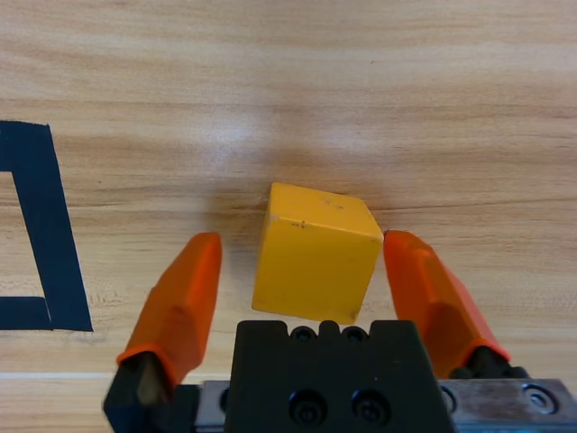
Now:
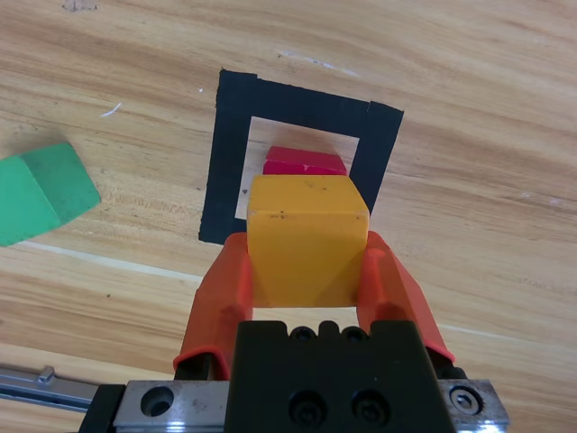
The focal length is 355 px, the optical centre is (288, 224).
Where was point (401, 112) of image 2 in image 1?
[46, 127]
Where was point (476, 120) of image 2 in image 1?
[149, 116]
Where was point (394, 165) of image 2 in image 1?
[74, 196]
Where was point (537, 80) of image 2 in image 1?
[204, 45]
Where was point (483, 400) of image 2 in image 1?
on the gripper
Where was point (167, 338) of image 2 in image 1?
out of view
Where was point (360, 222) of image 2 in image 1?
moved
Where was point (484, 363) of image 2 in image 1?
hidden
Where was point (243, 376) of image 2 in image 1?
on the gripper
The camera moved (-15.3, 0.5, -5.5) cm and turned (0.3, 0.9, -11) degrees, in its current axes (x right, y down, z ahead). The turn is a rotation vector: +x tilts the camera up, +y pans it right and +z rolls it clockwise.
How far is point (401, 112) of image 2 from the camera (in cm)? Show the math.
Match in image 1: (46, 127)
Lens distortion: small
Without the rotation = (46, 127) rotated by (-0.3, -0.9, 11) degrees = (61, 83)
Disparity in x = 61 − 401 = -340 px
Pixels from centre = 61 − 288 = -227 px
Depth = (focal length × move right − pixels from centre × move ahead) / disparity = (355 × (-15.3) − (-227) × (-5.5)) / (-340) = (-5431.5 − 1248.5) / (-340) = -6680 / (-340) = 19.6 cm
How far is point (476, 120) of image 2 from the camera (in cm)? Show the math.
Match in image 1: (149, 116)
Lens distortion: small
Without the rotation = (149, 116) rotated by (-0.3, -0.9, 11) degrees = (166, 92)
Disparity in x = 166 − 476 = -310 px
Pixels from centre = 166 − 288 = -122 px
Depth = (focal length × move right − pixels from centre × move ahead) / disparity = (355 × (-15.3) − (-122) × (-5.5)) / (-310) = (-5431.5 − 671) / (-310) = -6102.5 / (-310) = 19.7 cm
